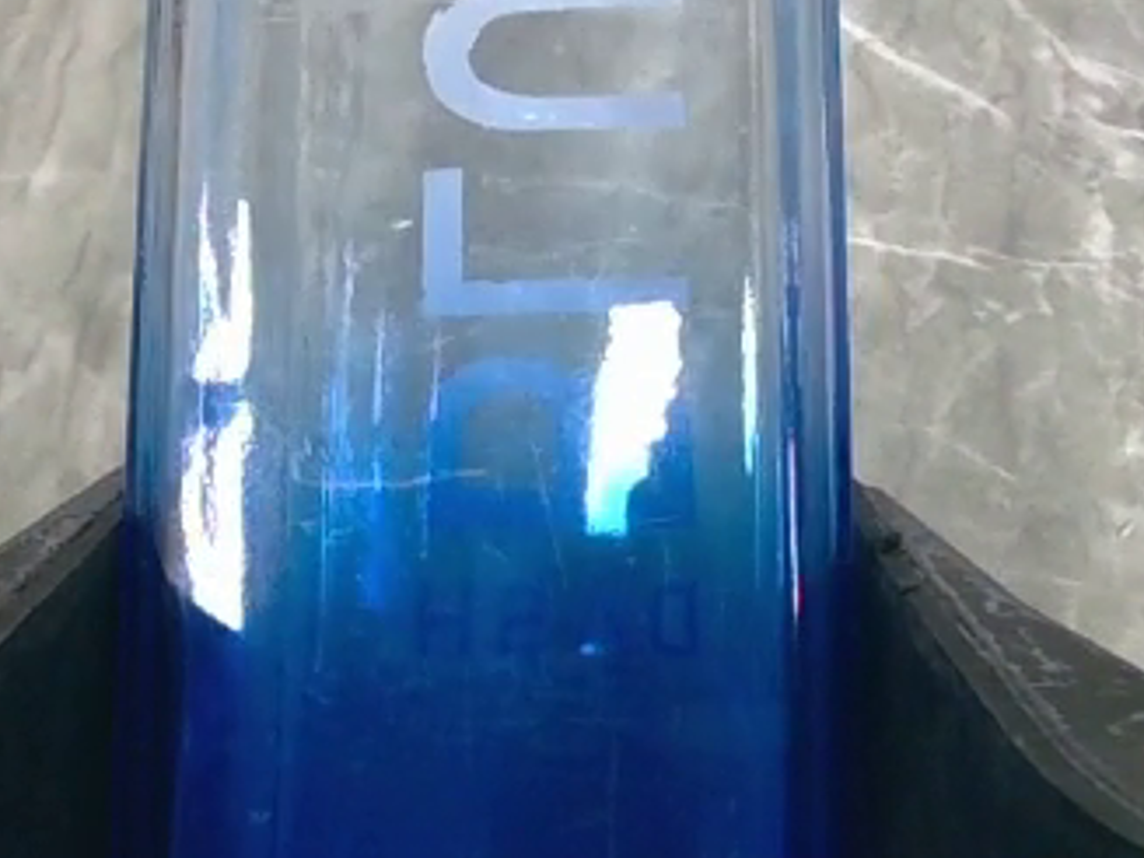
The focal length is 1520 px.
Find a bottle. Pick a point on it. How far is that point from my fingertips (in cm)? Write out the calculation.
Where the fingertips would meet: at (514, 509), depth ≈ 14.9 cm
Bottle: at (495, 187), depth ≈ 12.1 cm
Ahead = object depth − fingertip depth = 12.1 − 14.9 = -2.8 cm
Right of the fingertips ≈ 0.0 cm
Down from the fingertips ≈ -2.9 cm
Straight-line distance = √(ahead² + right² + down²) = √((-2.8)² + 0.0² + (-2.9)²) = 4.0 cm
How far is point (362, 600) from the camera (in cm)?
11.4
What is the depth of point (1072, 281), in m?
0.269
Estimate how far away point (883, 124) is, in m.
0.283
